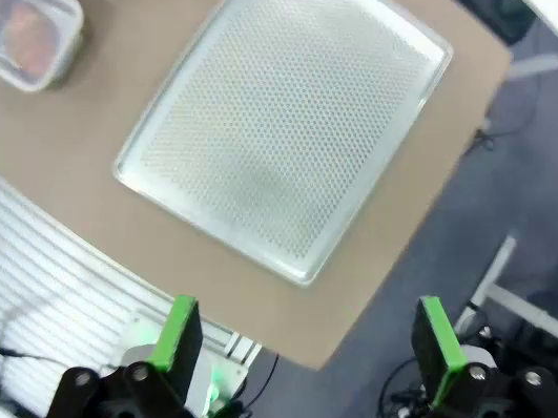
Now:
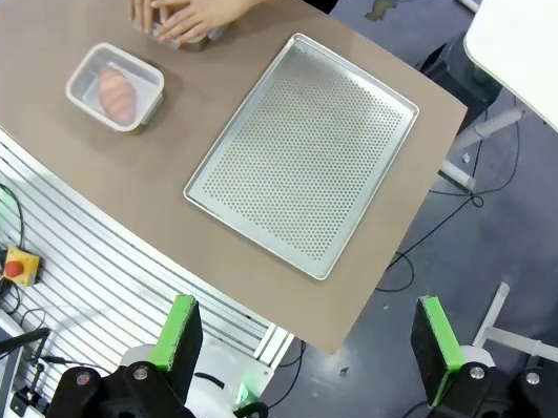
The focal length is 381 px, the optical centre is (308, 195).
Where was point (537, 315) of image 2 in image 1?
[540, 272]
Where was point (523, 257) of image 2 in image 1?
[533, 209]
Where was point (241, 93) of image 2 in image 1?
[195, 22]
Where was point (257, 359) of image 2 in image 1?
[228, 356]
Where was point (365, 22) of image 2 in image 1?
out of view
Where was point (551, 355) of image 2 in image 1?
[556, 331]
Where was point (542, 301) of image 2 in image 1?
[547, 258]
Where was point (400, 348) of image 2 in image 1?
[395, 300]
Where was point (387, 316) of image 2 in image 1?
hidden
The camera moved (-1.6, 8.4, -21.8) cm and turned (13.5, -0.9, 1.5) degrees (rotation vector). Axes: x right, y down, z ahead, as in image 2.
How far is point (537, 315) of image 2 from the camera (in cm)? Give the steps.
Match in image 1: (540, 272)
Lens distortion: too large to triangulate
Estimated depth ≈ 170.4 cm
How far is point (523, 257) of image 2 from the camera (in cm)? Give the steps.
Match in image 1: (533, 209)
Lens distortion: too large to triangulate
Estimated depth ≈ 173.0 cm
